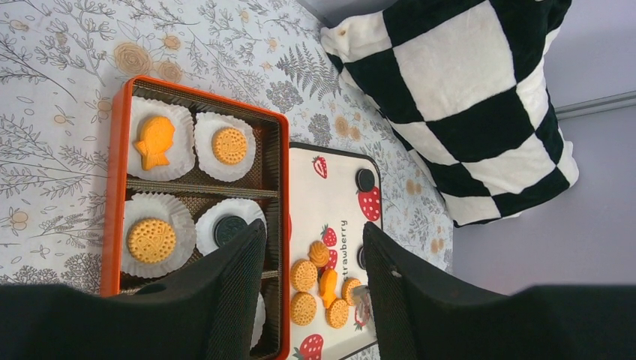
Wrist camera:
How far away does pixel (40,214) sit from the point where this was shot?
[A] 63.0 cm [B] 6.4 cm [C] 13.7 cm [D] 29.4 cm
[D] 29.4 cm
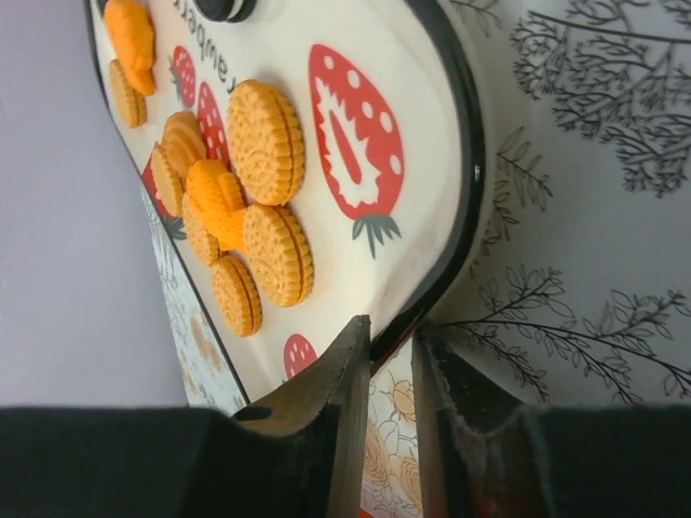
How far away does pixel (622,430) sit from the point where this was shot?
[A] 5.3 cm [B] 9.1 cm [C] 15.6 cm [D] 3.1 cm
[D] 3.1 cm
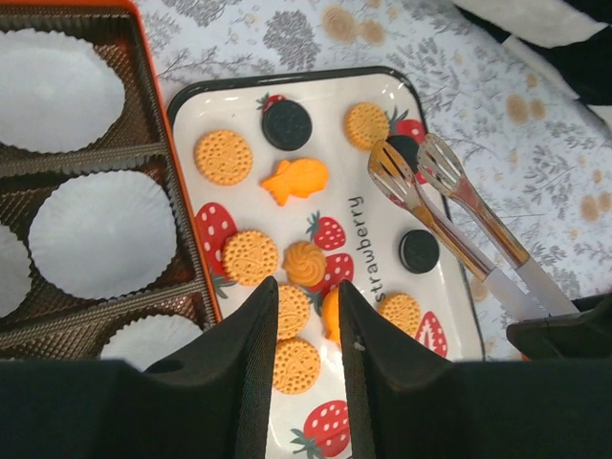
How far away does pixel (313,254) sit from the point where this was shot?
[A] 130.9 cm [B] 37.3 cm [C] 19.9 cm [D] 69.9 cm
[B] 37.3 cm
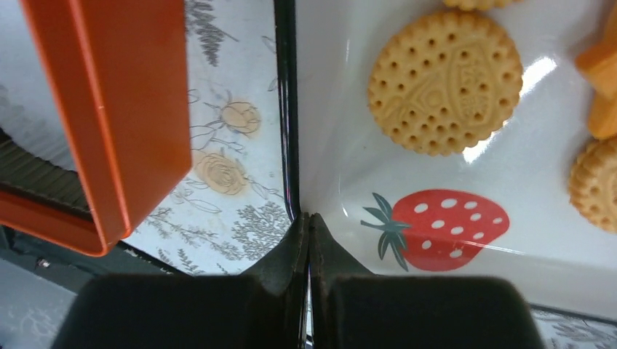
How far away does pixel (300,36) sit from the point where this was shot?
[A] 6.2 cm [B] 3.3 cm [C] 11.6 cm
[C] 11.6 cm
